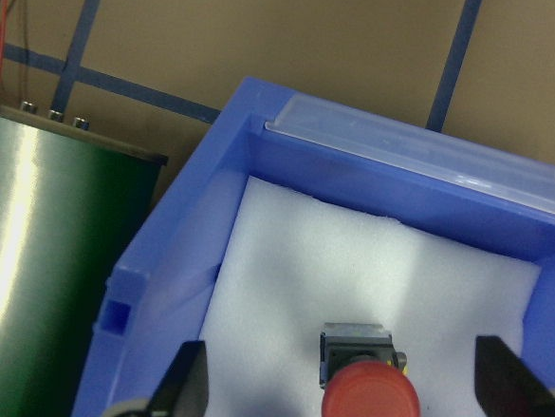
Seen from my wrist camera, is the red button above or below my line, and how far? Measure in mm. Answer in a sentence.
Go 20 millimetres down.
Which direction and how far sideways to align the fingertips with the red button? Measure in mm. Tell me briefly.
From here, 11 millimetres to the right.
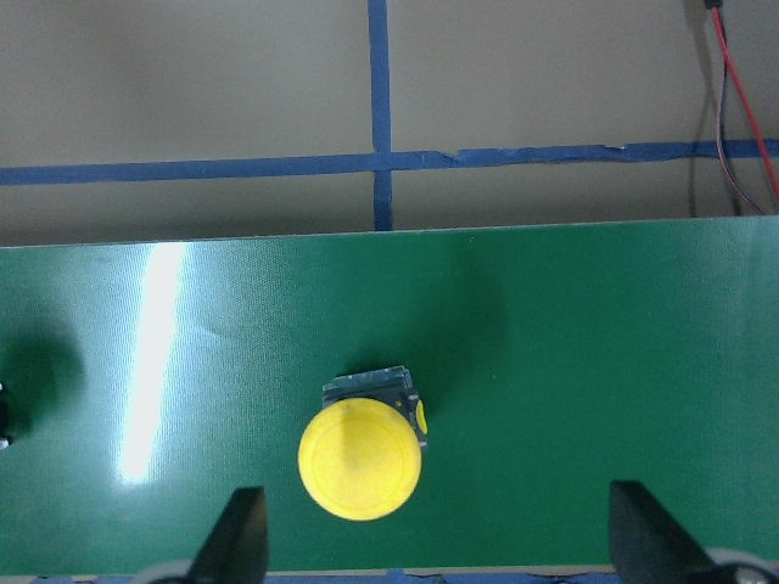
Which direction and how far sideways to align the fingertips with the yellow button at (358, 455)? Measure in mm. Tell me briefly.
From here, 24 millimetres to the left.
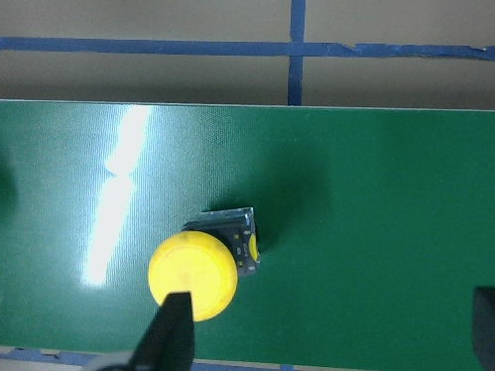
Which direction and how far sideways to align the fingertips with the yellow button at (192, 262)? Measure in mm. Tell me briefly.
From here, 63 millimetres to the left.
